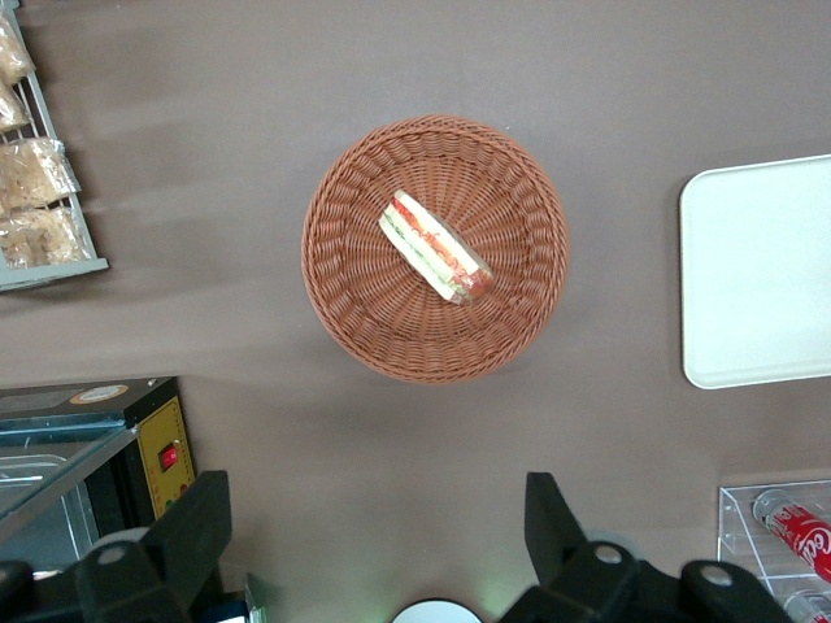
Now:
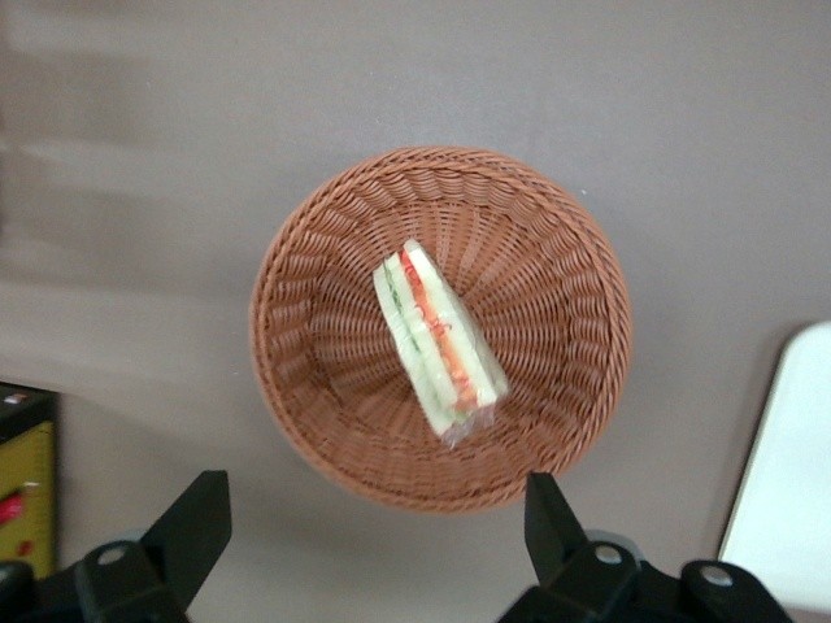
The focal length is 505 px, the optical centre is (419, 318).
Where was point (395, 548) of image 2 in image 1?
[447, 427]
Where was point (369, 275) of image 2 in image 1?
[376, 225]
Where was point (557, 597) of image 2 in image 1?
on the gripper
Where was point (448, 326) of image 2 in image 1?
[437, 234]
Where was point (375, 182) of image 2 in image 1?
[364, 156]
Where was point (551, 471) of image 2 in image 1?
[537, 324]
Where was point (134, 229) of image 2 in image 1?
[204, 240]
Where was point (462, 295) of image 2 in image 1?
[443, 219]
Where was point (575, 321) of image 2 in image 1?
[526, 217]
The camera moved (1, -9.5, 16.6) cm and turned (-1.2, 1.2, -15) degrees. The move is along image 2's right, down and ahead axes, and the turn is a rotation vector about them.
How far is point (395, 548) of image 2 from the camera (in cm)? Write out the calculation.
Match in image 1: (447, 427)
Lens distortion: small
Corrected for the turn = (447, 427) rotated by (1.2, -1.2, 15) degrees = (409, 418)
Shift in y = 418 − 548 = -130 px
Pixels from centre = 418 − 318 = 100 px
Depth = (focal length × move down − pixels from centre × move ahead) / shift = (505 × (-9.5) − 100 × 16.6) / (-130) = (-4797.5 − 1660) / (-130) = -6457.5 / (-130) = 49.7 cm
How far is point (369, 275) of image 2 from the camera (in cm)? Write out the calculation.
Match in image 1: (376, 225)
Lens distortion: small
Corrected for the turn = (376, 225) rotated by (1.2, -1.2, 15) degrees = (392, 205)
Shift in y = 205 − 275 = -70 px
Pixels from centre = 205 − 318 = -113 px
Depth = (focal length × move down − pixels from centre × move ahead) / shift = (505 × (-9.5) − (-113) × 16.6) / (-70) = (-4797.5 − (-1875.8)) / (-70) = -2921.7 / (-70) = 41.7 cm
